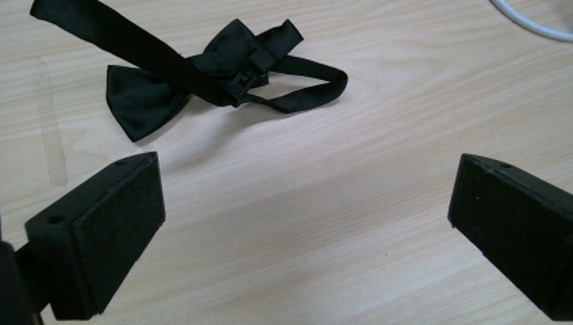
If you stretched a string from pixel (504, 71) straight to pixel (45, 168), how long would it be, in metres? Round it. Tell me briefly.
A string stretched from pixel (504, 71) to pixel (45, 168) would measure 0.32 m.
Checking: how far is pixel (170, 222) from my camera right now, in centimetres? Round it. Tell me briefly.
Pixel (170, 222) has a depth from the camera of 17 cm.
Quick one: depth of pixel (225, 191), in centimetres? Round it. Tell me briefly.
The distance from the camera to pixel (225, 191) is 18 cm.
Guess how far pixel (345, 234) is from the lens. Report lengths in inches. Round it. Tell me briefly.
In this image, the depth of pixel (345, 234) is roughly 7 in.
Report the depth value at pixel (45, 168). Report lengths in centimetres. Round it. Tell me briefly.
Seen from the camera, pixel (45, 168) lies at a depth of 17 cm.
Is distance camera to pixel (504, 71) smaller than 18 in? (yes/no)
Yes
